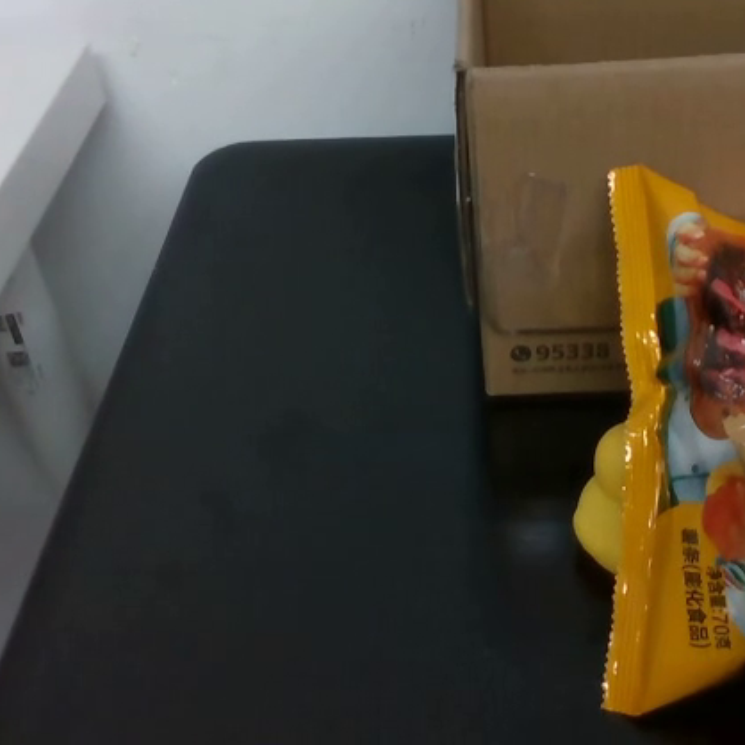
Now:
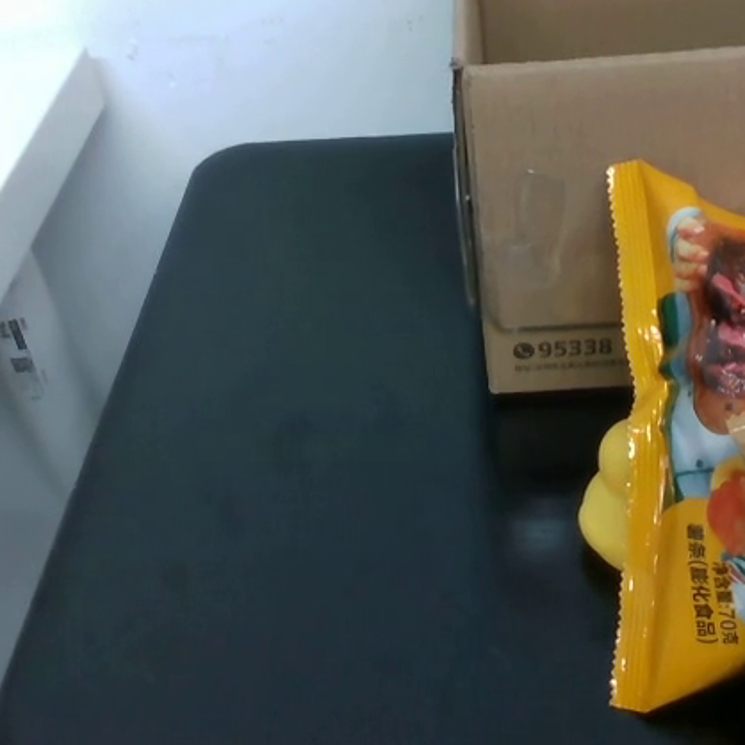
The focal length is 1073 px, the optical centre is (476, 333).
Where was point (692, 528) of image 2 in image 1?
[687, 532]
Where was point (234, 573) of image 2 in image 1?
[228, 570]
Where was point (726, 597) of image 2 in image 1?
[719, 602]
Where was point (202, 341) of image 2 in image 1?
[199, 338]
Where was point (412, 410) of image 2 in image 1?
[409, 411]
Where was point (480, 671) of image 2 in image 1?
[472, 672]
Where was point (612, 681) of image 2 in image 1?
[604, 684]
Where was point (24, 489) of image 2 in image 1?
[17, 484]
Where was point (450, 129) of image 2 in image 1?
[451, 131]
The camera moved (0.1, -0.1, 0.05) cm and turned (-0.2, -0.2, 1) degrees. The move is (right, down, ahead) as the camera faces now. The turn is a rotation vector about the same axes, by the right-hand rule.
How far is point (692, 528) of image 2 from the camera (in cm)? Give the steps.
In image 1: (687, 532)
Lens distortion: small
Without the rotation = (687, 532) rotated by (0.2, 0.2, -1) degrees = (694, 525)
Shift in y = 525 − 528 = -3 px, too small to triangulate
Depth by eye ≈ 32.3 cm
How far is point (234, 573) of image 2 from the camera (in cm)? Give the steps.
In image 1: (228, 570)
Lens distortion: small
Without the rotation = (228, 570) rotated by (0.2, 0.2, -1) degrees = (236, 570)
Shift in y = 570 − 573 = -3 px, too small to triangulate
Depth by eye ≈ 38.9 cm
